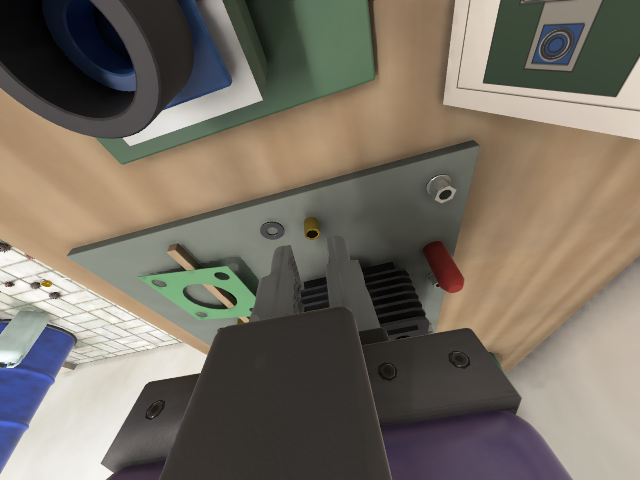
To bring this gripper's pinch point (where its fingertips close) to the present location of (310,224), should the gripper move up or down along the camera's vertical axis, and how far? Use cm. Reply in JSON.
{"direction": "up", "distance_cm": 2.4}

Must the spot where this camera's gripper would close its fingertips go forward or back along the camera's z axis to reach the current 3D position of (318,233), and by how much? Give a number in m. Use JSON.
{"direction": "forward", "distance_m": 0.031}

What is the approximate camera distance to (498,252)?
27.0 centimetres

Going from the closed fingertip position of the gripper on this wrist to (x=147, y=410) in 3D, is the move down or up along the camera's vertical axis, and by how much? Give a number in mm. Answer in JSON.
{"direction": "down", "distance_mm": 32}

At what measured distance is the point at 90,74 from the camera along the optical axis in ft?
0.201

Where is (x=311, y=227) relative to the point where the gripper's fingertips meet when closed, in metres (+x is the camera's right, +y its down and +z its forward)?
(-0.002, -0.022, 0.028)

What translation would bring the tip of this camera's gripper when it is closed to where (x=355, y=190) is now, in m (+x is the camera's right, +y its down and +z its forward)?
(0.030, -0.048, 0.023)

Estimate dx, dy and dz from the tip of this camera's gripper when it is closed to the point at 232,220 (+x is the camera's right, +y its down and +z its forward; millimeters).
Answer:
(-62, -27, 31)

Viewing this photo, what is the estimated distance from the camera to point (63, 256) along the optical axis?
0.691ft

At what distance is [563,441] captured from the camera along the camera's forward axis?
54.7 centimetres

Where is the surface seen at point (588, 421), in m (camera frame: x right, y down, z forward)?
(0.498, 0.337, 0.463)

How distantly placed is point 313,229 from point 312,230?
1.3 cm

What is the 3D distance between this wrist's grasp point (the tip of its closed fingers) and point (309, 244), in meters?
0.060

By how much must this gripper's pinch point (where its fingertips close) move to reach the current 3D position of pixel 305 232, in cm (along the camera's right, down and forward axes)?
(-0.6, -1.8, 2.9)

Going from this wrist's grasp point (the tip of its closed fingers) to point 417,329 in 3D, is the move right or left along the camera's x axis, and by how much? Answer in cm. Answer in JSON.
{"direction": "right", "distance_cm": 8.2}

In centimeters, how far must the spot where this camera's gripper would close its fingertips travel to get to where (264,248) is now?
7.2

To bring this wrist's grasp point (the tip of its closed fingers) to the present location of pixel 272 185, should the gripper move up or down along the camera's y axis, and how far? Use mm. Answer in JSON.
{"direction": "up", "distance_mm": 52}

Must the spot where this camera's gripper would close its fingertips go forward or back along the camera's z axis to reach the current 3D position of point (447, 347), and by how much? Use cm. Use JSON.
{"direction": "back", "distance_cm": 9.3}

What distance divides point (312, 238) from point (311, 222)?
0.041 ft
